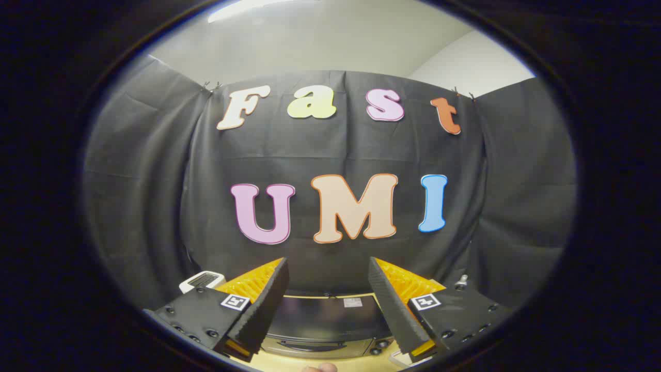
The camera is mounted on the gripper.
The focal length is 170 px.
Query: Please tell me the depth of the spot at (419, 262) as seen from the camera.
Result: 0.690 metres
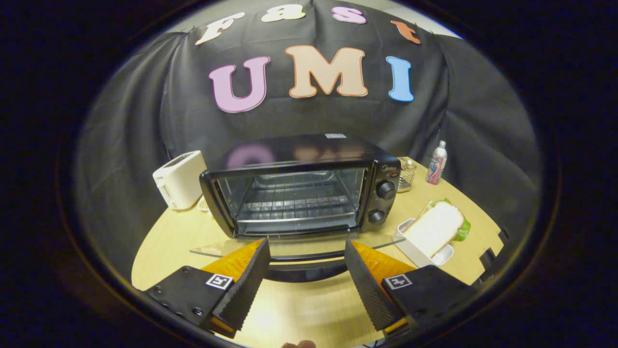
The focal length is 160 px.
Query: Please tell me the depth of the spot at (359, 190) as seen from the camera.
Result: 0.271 metres
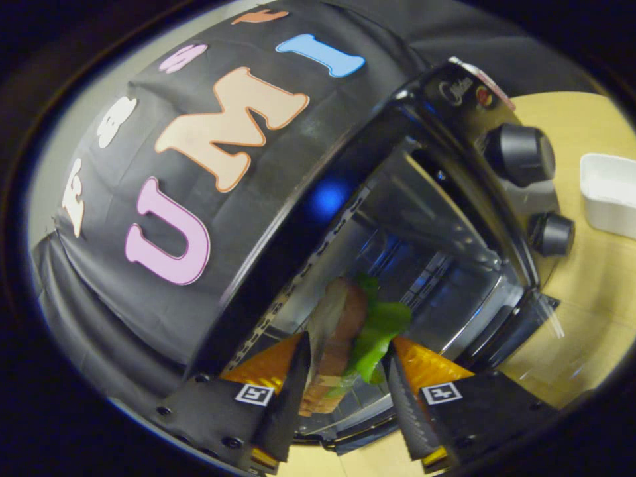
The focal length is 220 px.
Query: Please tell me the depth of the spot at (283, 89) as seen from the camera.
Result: 0.447 metres
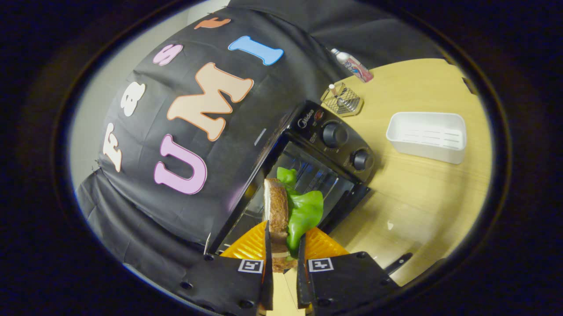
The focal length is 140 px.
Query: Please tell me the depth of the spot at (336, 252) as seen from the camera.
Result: 0.074 metres
